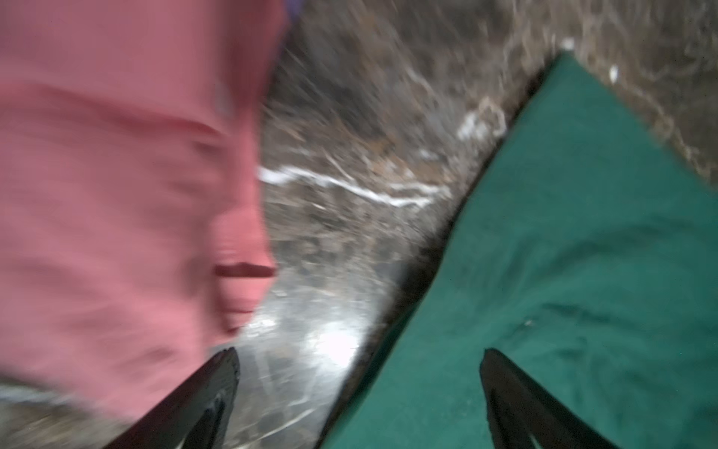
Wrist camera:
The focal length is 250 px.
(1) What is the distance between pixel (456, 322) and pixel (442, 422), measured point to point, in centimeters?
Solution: 8.0
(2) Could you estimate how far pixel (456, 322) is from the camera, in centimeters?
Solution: 16.5
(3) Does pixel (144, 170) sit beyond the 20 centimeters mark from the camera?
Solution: No
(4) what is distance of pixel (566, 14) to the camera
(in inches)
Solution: 5.8
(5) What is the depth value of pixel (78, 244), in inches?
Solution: 3.7
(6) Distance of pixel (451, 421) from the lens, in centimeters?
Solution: 18.7
